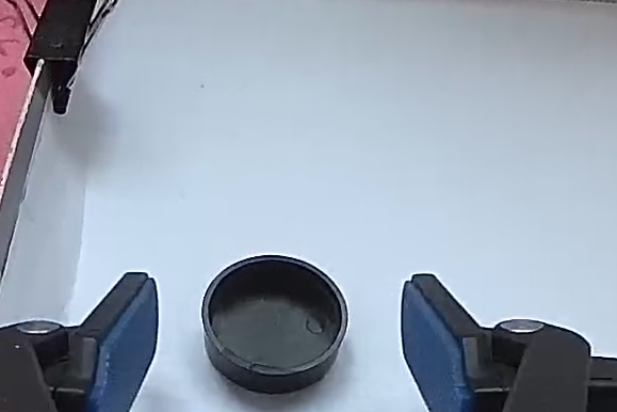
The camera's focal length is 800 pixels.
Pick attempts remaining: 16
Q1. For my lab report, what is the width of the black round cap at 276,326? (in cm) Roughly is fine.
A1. About 3 cm

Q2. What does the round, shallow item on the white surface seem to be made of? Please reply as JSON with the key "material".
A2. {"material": "plastic"}

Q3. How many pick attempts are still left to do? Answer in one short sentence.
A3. There are 16 pick attempts remaining.

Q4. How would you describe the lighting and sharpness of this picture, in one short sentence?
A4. The scene is brightly lit, though the image looks a little soft.

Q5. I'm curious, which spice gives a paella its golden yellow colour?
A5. Saffron

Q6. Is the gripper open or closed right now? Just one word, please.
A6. Open

